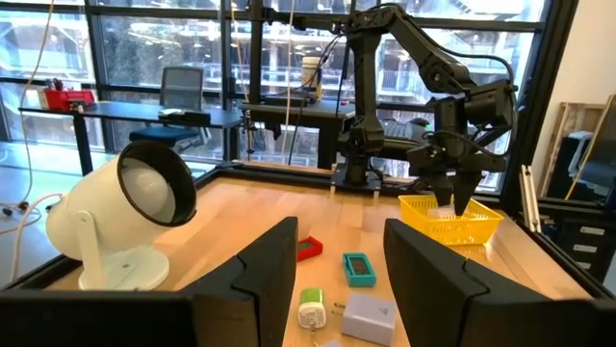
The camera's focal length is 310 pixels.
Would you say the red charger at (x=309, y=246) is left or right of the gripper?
left

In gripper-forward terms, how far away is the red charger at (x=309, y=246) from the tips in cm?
33.5

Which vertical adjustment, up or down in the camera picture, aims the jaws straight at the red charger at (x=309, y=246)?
down

